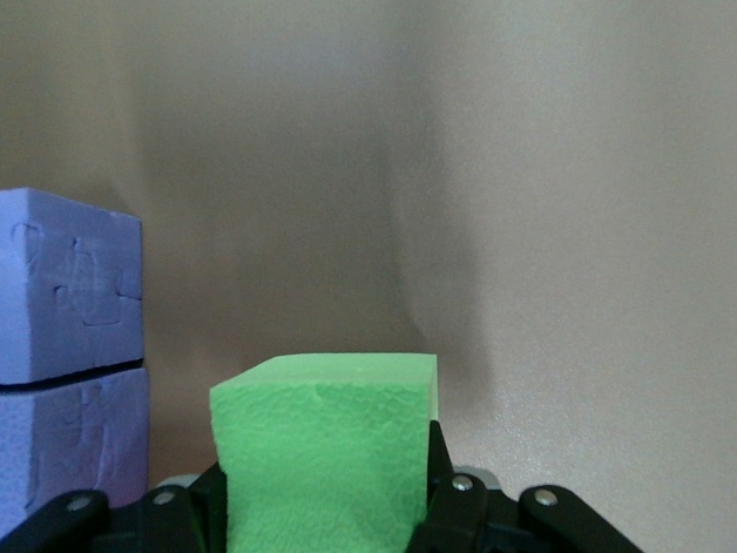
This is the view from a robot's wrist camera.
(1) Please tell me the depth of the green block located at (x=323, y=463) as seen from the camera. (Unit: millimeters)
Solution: The green block located at (x=323, y=463) sits about 115 millimeters away.
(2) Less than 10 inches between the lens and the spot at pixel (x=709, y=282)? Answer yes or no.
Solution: yes
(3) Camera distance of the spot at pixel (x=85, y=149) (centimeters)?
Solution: I'd say 20.9 centimeters.
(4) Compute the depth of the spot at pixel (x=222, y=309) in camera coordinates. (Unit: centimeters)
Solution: Close to 19.6 centimeters.
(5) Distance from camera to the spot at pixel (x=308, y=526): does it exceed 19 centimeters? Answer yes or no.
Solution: no
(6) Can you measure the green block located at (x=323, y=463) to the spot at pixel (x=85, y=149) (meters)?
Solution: Somewhere around 0.185 meters.
